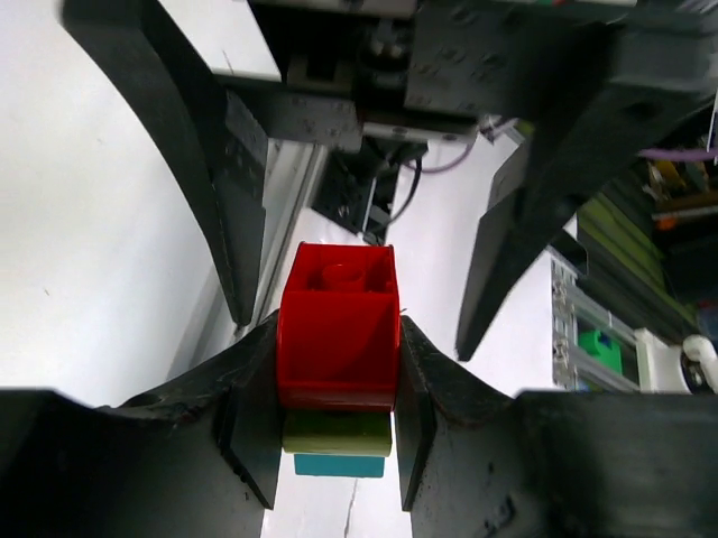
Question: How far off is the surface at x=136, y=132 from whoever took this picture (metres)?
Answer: Roughly 0.419 metres.

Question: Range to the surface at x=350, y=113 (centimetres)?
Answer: 14.9 centimetres, roughly.

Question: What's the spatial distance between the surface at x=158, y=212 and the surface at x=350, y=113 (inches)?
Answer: Around 12.6 inches, point to point.

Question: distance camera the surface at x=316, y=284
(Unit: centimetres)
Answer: I'd estimate 14.3 centimetres.

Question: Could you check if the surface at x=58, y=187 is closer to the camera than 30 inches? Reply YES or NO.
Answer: YES

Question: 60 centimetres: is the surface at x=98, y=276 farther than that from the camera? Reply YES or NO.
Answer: NO

